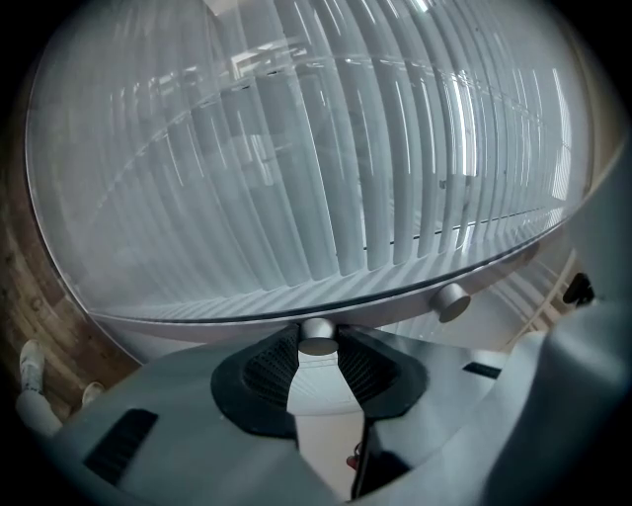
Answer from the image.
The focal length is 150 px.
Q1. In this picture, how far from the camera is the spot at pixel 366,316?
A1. Around 8.9 centimetres.

